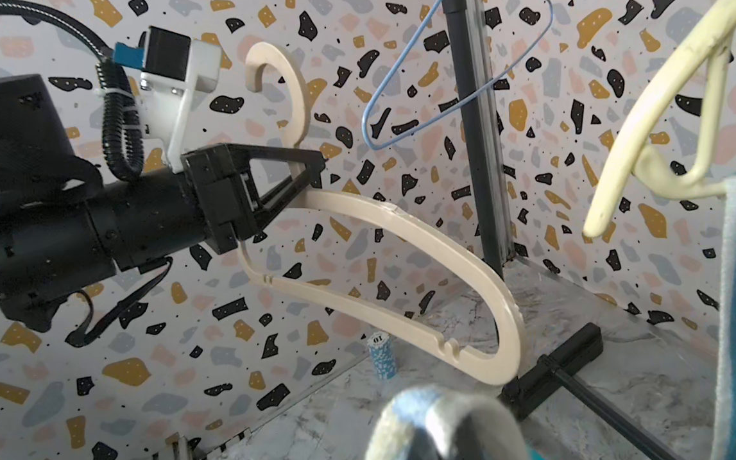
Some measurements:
the point at <230, 318> z distance from camera (inches)	32
the point at <269, 0> farther than the point at <692, 13> by (inches)	9
farther from viewpoint the point at <156, 428> vs the point at <11, 29>	point at <156, 428>
estimated depth of the point at <202, 71> (inches)	12
the point at <400, 270> depth (inches)	37
the point at <692, 13> → the point at <269, 0> length (inches)	24
real distance the point at <400, 270> to the point at <11, 29> (inches)	27
